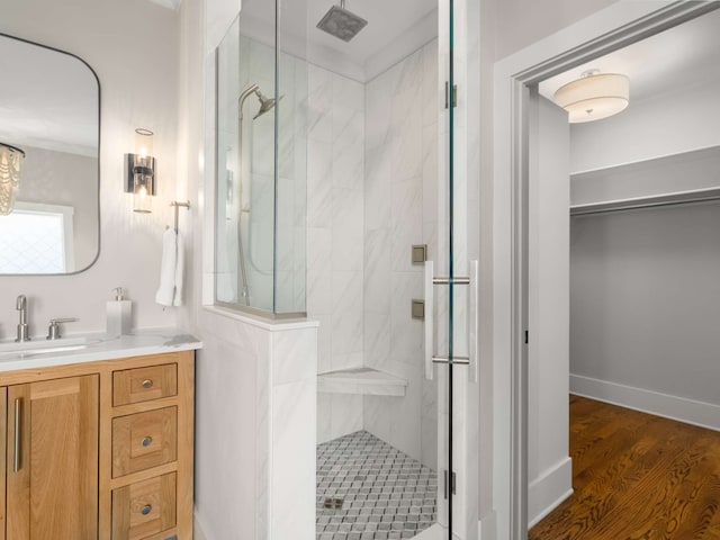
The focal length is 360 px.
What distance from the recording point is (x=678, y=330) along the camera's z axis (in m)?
3.13

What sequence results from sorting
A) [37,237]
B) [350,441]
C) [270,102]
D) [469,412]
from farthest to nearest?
[350,441]
[37,237]
[469,412]
[270,102]

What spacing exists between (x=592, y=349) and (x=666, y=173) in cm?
181

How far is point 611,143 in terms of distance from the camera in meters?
3.18

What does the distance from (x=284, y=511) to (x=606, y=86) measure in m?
2.65

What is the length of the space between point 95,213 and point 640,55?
327 cm

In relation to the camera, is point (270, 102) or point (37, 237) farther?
point (37, 237)

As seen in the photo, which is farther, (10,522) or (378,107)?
(378,107)

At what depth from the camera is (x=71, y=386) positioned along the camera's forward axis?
1.40m

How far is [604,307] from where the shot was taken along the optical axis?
3588 millimetres

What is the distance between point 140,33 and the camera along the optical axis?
206cm

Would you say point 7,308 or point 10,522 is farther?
point 7,308

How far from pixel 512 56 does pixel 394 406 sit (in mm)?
2093

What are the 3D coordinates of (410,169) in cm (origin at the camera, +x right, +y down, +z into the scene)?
(33, -66, 235)

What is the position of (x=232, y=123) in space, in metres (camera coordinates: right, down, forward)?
(-0.55, -0.63, 1.55)

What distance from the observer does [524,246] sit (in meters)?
1.53

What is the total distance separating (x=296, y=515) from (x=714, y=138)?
144 inches

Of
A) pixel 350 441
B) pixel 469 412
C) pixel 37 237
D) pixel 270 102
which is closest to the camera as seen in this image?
pixel 270 102

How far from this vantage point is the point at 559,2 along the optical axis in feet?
4.33

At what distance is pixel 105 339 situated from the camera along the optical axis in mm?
1770

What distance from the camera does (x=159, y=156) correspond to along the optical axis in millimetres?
2117

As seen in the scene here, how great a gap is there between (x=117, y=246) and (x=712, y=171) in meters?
3.88

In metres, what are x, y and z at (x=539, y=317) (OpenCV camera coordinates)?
(0.97, 0.26, 1.94)
